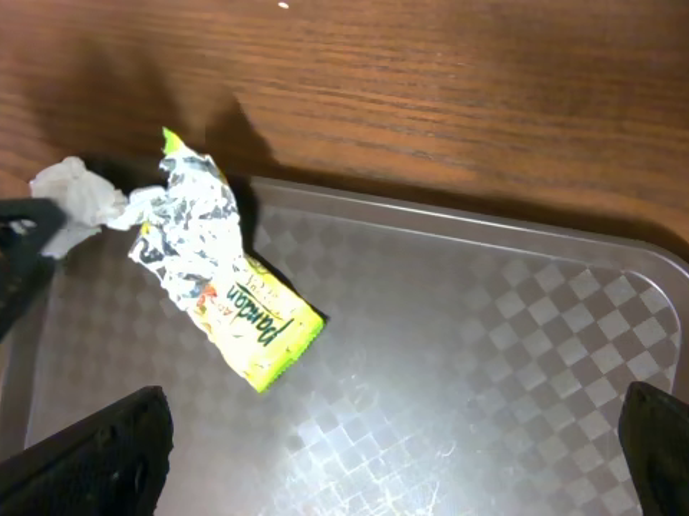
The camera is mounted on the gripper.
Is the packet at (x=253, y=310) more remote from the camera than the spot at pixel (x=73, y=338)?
no
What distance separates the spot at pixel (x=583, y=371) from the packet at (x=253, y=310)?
19 cm
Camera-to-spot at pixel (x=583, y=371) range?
23 cm
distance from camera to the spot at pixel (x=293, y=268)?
28 cm
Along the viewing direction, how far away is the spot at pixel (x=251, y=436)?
29 cm
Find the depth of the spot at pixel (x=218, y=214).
27 cm
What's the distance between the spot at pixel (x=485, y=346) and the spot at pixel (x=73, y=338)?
27 cm
